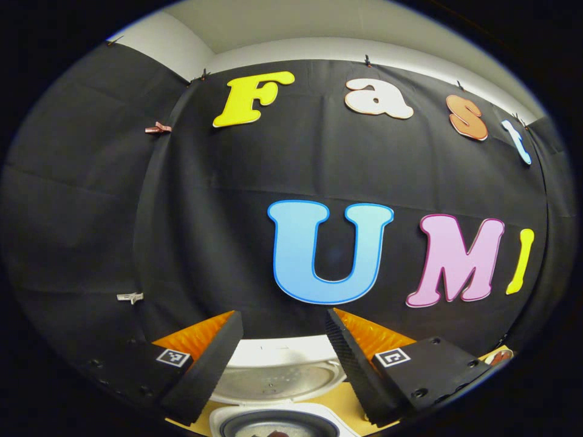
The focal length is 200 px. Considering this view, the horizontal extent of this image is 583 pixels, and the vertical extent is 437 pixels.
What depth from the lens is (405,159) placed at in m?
0.47

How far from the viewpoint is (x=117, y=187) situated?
450 mm

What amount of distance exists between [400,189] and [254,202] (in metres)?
0.41

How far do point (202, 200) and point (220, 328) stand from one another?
53.2 centimetres

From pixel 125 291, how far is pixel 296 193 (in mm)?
697

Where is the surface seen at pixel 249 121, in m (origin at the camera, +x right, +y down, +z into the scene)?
(-0.136, -0.378, 0.574)

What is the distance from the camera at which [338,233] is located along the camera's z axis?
496mm

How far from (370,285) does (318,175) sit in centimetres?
36.6

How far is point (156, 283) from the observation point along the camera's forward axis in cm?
51.9

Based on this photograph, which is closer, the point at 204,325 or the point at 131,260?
the point at 204,325

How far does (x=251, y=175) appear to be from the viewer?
56.0cm

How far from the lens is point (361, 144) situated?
50.7 cm

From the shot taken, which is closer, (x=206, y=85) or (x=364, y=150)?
(x=364, y=150)

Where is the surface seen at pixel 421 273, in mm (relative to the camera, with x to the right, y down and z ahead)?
(354, 164, 419)

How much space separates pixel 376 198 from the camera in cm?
48.3

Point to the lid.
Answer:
(280, 377)

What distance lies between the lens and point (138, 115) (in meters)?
0.47

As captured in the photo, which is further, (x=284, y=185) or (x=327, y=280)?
(x=284, y=185)
